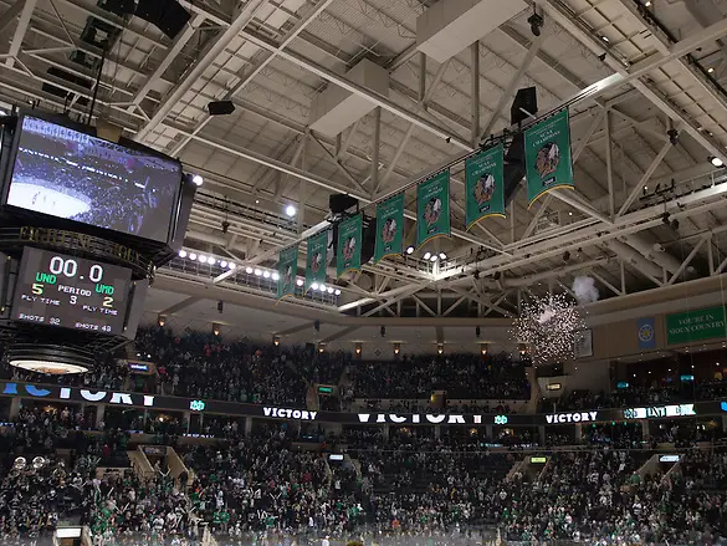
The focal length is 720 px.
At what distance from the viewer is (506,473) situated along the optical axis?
3644 cm

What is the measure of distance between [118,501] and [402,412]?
17.5 m

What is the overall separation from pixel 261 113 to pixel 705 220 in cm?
1584

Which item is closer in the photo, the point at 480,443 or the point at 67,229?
the point at 67,229

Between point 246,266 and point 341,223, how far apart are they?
749 cm

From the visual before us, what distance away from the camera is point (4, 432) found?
101 ft

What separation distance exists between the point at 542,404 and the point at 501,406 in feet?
7.76

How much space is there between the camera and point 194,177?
1147 cm

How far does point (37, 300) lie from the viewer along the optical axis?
31.6ft

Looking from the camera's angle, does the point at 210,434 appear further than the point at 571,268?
Yes

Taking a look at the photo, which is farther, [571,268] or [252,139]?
[571,268]

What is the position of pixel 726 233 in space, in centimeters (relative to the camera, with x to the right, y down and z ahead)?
(1304, -143, 2593)

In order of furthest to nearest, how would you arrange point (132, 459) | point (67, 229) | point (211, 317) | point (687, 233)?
point (211, 317)
point (132, 459)
point (687, 233)
point (67, 229)

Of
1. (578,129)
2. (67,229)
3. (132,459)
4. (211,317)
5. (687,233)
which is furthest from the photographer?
(211,317)

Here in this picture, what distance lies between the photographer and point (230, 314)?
123 feet

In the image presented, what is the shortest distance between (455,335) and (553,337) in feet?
18.2

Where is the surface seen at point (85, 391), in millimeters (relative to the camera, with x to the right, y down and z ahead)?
(-12448, 5279, 32239)

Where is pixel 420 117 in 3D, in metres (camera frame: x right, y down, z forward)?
(1.28, -3.48, 16.17)

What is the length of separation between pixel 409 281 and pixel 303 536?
10537 mm

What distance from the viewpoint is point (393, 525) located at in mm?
23641

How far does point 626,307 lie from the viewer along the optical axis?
1271 inches

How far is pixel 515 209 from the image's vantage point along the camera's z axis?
25.5m

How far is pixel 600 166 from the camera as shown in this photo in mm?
22491
